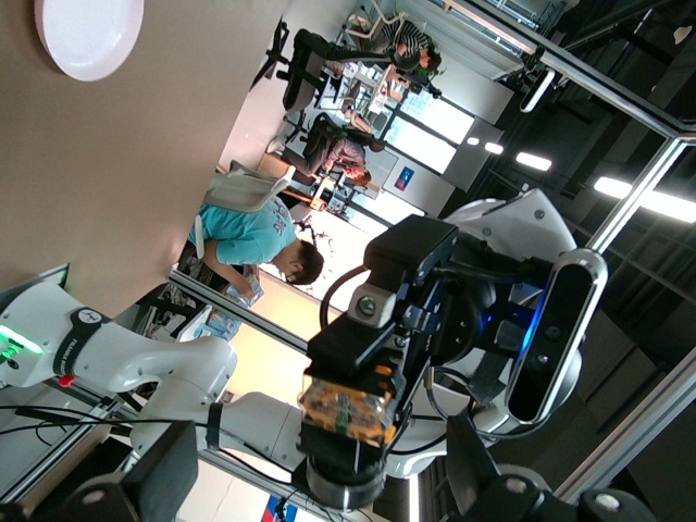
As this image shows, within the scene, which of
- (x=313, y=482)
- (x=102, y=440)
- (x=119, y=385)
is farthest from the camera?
(x=102, y=440)

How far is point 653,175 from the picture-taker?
125.1 cm

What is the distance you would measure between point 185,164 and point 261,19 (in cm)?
45.2

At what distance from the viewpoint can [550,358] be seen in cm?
30.4

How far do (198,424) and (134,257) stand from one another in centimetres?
61.6

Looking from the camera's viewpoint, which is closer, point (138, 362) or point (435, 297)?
point (435, 297)

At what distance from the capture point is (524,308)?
333 millimetres

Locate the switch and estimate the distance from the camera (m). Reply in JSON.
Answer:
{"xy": [349, 408], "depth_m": 0.285}

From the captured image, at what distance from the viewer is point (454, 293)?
0.33 m

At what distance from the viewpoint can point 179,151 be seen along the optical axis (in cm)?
108.8

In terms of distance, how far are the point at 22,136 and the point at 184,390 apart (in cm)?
47.7

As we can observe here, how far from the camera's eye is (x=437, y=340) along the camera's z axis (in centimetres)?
34.0

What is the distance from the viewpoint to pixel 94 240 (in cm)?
91.0

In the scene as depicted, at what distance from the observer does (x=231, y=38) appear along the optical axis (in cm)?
103.9

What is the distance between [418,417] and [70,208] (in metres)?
0.72

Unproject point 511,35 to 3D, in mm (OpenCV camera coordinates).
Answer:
(443, -637, 1155)

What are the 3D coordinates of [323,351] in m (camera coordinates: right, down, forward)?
(-0.019, 0.059, 0.289)

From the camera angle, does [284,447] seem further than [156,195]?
No
